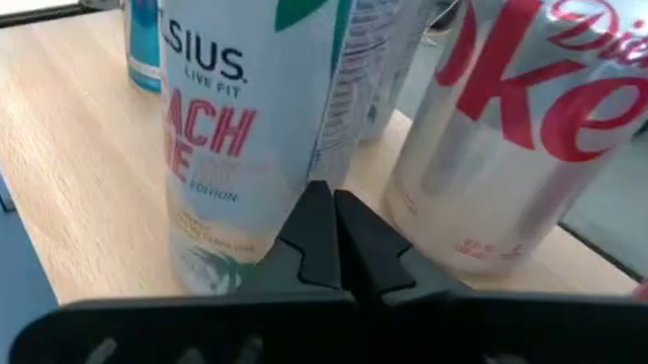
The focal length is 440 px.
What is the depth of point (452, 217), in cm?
15.7
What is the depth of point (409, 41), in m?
0.199
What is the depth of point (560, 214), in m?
0.157
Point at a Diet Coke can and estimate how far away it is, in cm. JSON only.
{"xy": [529, 107], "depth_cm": 12.6}
